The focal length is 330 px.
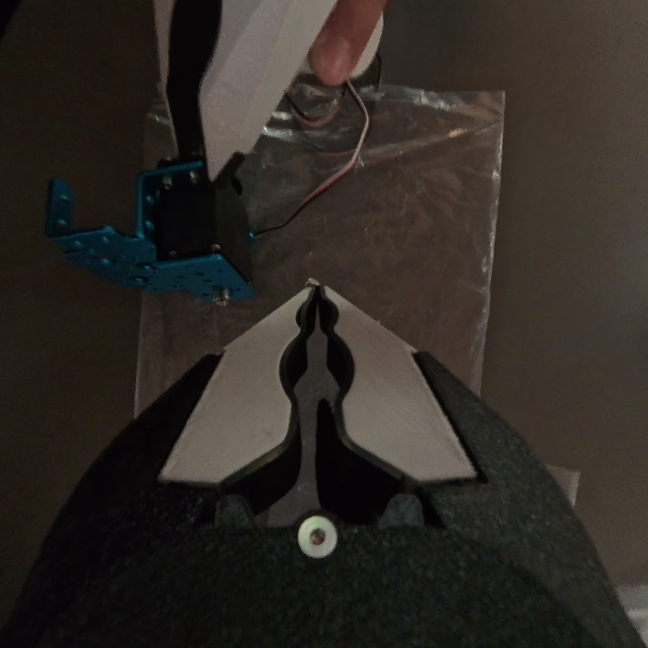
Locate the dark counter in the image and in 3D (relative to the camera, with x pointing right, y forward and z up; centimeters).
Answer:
(590, 142), at (13.2, 16.6, 9.0)

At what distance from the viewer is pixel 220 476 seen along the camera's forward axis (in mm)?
64

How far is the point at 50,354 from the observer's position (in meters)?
0.175

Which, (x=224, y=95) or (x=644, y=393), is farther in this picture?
(x=644, y=393)

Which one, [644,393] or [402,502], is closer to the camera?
[402,502]

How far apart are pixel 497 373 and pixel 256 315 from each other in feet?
0.412

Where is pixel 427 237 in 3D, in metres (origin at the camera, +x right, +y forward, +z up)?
(0.052, 0.169, 0.044)

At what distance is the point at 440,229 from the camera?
0.169 metres

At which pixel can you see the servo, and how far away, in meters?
(199,223), 0.114 meters

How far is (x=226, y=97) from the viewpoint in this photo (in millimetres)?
94

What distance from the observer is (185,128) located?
0.377 feet

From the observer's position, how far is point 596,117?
0.165m

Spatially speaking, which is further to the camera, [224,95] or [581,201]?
[581,201]

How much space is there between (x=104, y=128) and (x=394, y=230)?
0.160 metres

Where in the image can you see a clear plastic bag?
(397,227)

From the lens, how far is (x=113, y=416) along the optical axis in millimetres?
175

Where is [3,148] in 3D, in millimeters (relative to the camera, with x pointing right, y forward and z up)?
(-170, 175, 93)

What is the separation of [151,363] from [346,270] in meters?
0.113

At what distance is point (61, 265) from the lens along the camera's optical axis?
0.573 feet

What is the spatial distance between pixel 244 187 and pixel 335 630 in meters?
0.174
